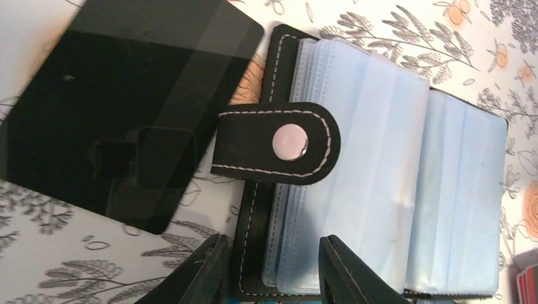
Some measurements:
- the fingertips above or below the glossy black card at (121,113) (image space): below
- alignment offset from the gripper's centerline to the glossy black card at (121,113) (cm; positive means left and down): +4.9, -4.6
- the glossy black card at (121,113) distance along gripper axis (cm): 1.1
